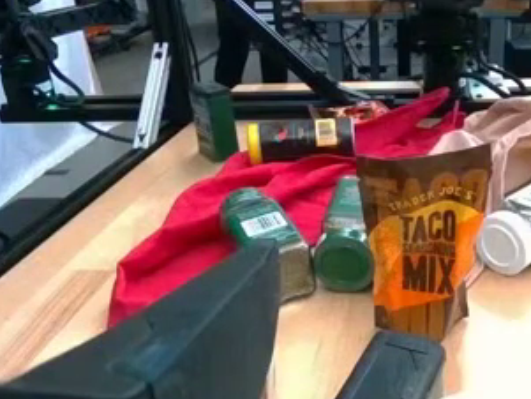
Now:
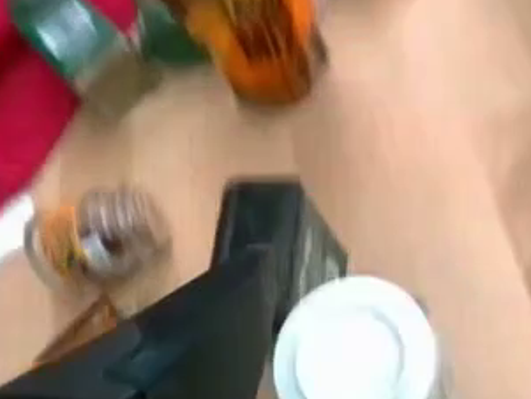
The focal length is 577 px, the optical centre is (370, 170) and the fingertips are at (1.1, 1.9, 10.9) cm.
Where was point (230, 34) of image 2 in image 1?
[399, 255]
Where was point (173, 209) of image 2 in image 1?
[287, 390]
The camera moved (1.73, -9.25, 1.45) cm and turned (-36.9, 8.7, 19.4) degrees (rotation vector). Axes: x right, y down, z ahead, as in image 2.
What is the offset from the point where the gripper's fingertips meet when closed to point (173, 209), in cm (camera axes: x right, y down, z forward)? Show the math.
In image 1: (287, 390)
Lens distortion: small
Corrected for the turn = (287, 390) rotated by (36.9, -8.7, -19.4) degrees = (213, 42)
Shift in y = 42 - 209 = -167 px
Pixels from centre = 42 - 170 = -128 px
Depth = (focal length * move down - pixels from centre * move ahead) / shift = (577 * (-9.25) - (-128) * 1.45) / (-167) = (-5337.25 - (-185.6)) / (-167) = -5151.65 / (-167) = 30.8 cm
Right of the camera = (x - centre x) * depth / focal length = (173 - 370) * 30.8 / 577 = -10.5 cm
Down from the camera = (y - centre y) * depth / focal length = (209 - 170) * 30.8 / 577 = 2.1 cm
Offset = (right, down, depth) - fingertips = (-10.5, 2.1, 30.8) - (1.1, 1.9, 10.9) = (-11.6, 0.2, 19.9) cm
Is that point where the fingertips would close? no
